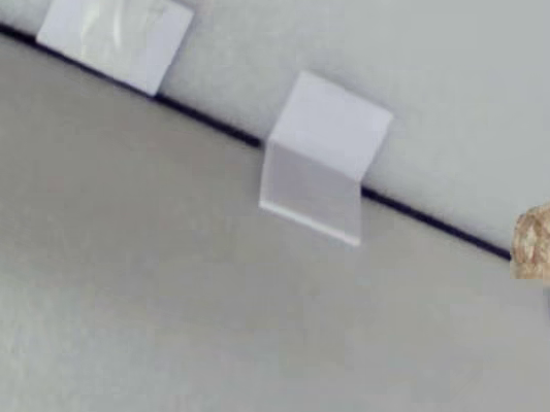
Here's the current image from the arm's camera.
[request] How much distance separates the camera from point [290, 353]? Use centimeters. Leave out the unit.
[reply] 46.3
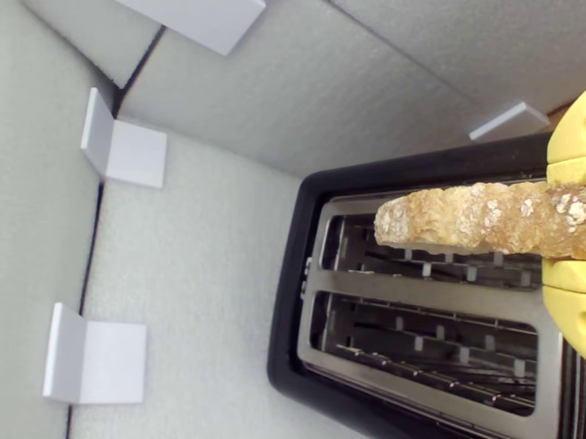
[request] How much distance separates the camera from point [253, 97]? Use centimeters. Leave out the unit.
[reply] 54.3
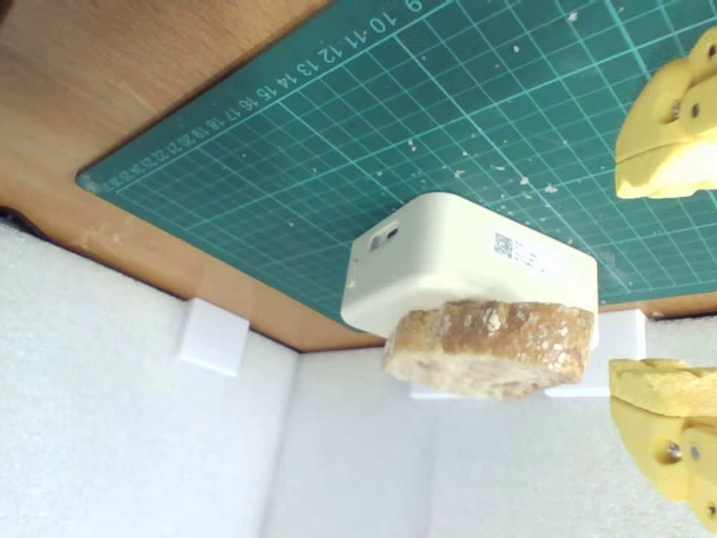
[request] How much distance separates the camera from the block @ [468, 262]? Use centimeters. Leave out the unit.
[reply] 32.5
